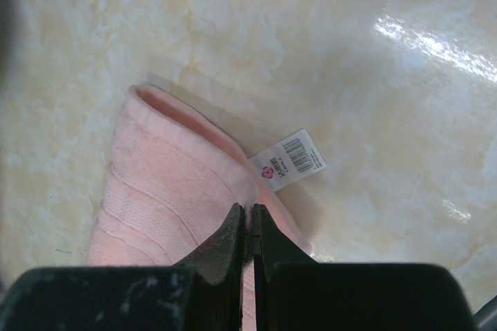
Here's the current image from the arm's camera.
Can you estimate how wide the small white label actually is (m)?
~0.029 m.
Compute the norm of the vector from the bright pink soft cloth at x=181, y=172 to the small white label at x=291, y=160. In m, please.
~0.076 m.
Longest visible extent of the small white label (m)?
~0.044 m.
